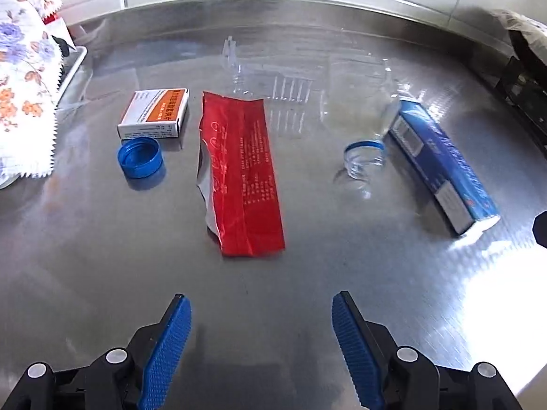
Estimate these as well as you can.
Question: If the gripper is at the image centre, which way, right or left, must it move in the image to reach the blue bottle cap near [140, 157]?
Answer: left

Question: Measuring sideways from the blue toothpaste box near [440, 166], which edge of the frame, right or left, could a ruler reach only in the longest distance?
Answer: left

Question: The blue toothpaste box near [440, 166] lands on which side, right or left, if the image is flipped side-to-side?
Answer: left

